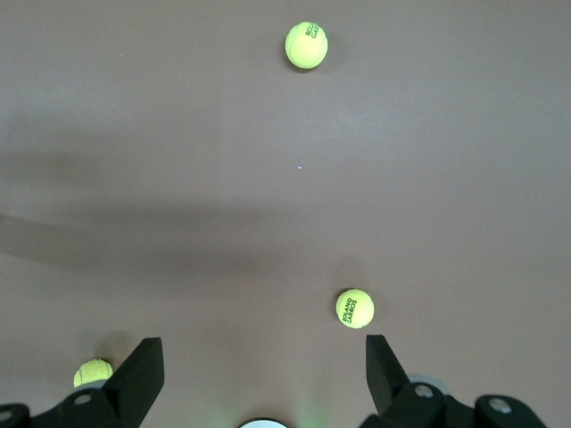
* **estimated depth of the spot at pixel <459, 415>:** 0.10 metres.
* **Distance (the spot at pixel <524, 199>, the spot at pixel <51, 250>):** 0.89 metres.
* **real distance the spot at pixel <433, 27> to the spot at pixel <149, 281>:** 0.68 metres.
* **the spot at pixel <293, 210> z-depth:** 0.64 metres.
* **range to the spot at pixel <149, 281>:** 0.66 metres.
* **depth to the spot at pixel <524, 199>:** 0.62 metres.
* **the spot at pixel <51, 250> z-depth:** 0.66 metres.
